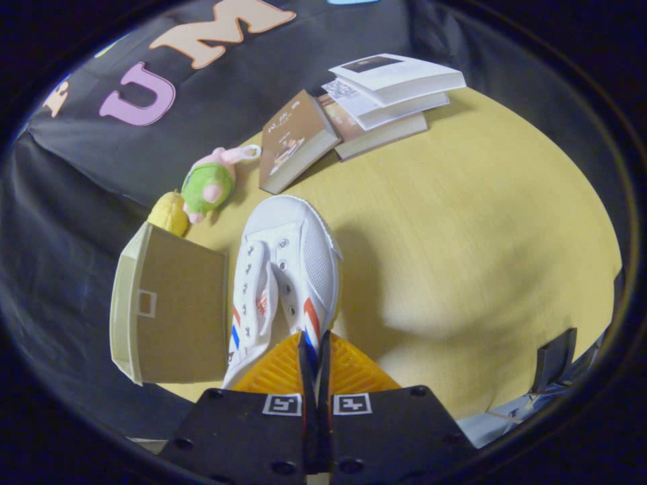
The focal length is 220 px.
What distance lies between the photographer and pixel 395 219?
27.3 centimetres

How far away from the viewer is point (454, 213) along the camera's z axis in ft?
0.772

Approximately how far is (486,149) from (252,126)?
724 millimetres

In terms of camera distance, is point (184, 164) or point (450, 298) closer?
point (450, 298)

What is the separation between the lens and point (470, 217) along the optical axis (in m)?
0.223

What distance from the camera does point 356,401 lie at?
2.36 inches

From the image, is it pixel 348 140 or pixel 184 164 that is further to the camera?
pixel 184 164

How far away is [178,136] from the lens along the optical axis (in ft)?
1.958

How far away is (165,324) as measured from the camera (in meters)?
0.231

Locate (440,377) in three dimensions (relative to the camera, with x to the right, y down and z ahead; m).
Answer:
(0.131, 0.168, 0.174)

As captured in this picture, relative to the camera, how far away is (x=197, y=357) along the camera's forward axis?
252 millimetres

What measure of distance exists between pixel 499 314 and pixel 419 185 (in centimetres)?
21.2

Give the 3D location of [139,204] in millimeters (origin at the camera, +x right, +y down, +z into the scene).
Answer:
(-911, -231, 800)

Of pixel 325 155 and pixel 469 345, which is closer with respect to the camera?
pixel 469 345

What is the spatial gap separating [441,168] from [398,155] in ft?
0.238

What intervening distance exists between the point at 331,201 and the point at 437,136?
0.215m

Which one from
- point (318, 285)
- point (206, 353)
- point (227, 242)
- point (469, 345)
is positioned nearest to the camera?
point (318, 285)

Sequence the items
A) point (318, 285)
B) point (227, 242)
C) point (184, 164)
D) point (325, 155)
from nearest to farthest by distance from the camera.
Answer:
1. point (318, 285)
2. point (325, 155)
3. point (227, 242)
4. point (184, 164)

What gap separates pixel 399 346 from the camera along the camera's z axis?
0.213m

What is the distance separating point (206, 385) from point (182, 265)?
0.285 meters

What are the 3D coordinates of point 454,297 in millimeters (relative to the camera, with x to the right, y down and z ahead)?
(142, 66, 202)

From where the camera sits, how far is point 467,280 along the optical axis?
0.661ft

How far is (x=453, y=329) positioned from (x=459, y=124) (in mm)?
350
